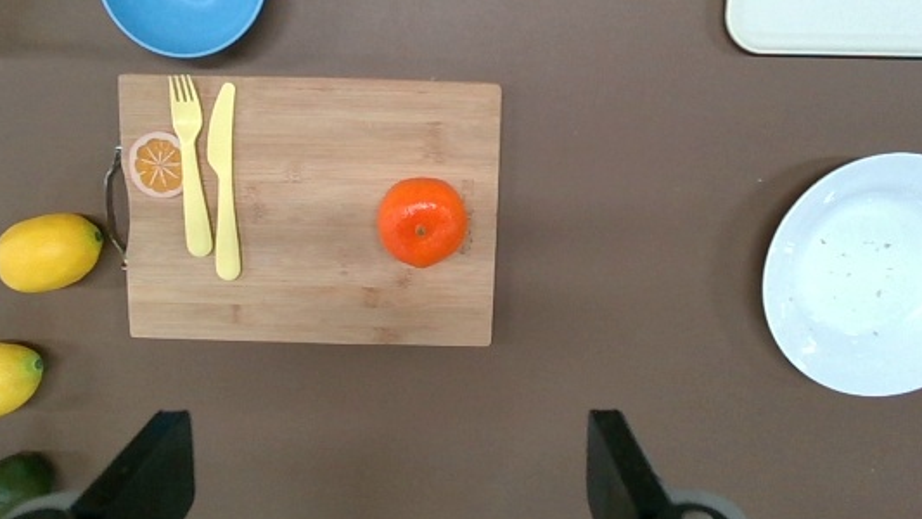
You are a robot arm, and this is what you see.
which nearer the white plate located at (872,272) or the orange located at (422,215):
The orange.
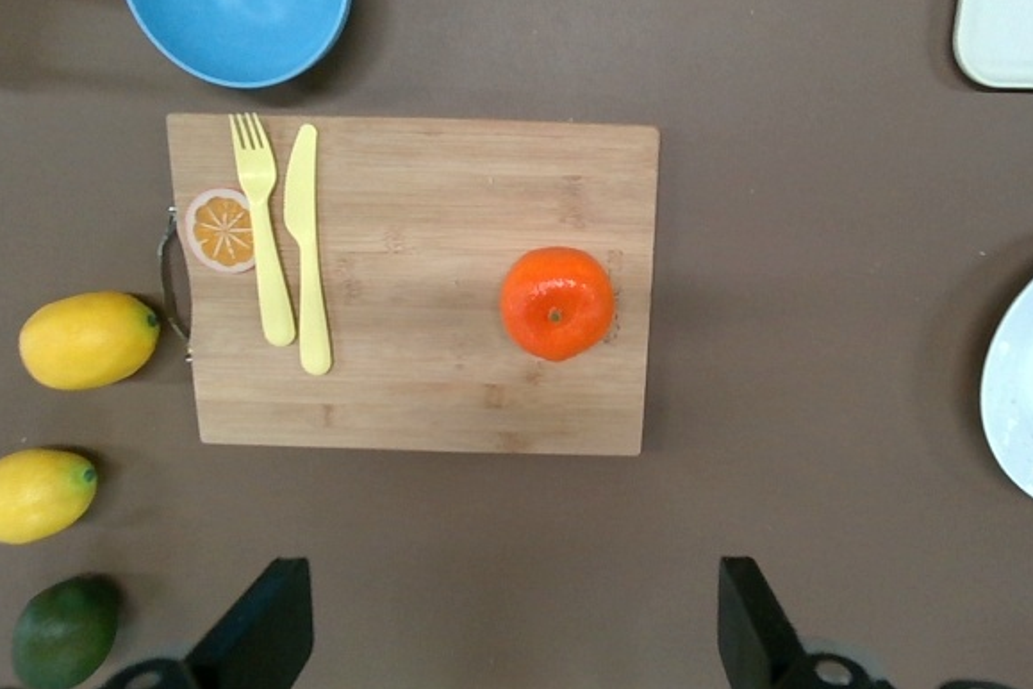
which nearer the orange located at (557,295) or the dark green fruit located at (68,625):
The orange.
